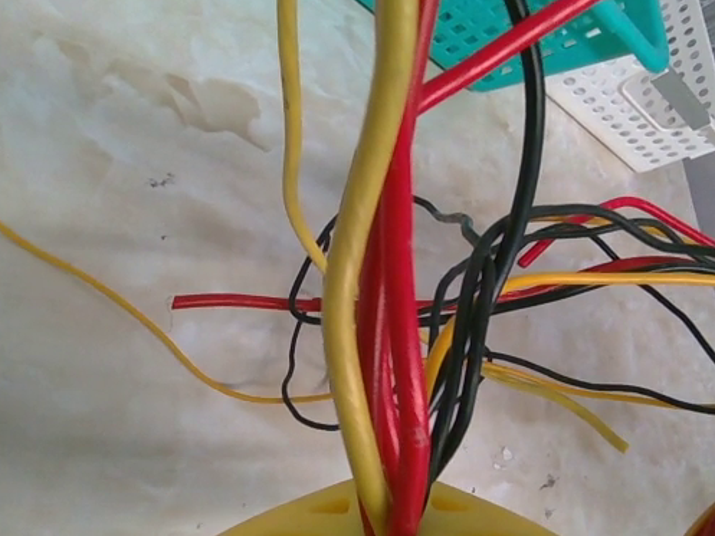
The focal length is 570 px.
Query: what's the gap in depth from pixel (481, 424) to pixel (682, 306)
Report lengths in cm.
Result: 24.3 cm
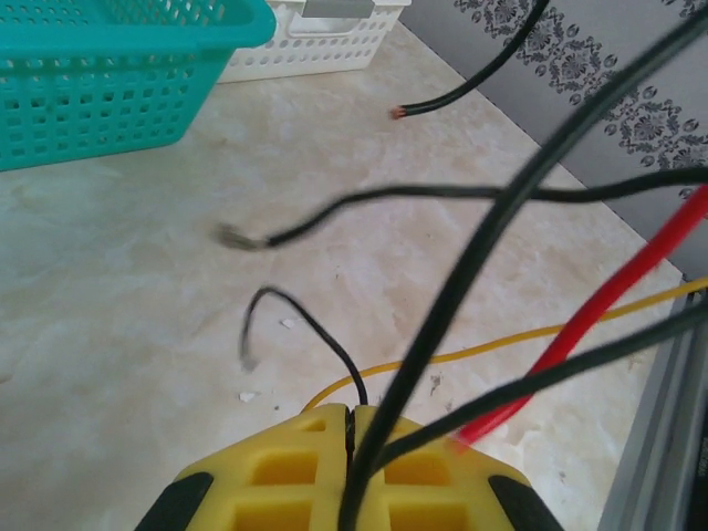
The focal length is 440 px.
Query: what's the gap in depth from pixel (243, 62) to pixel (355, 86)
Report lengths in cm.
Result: 9.3 cm
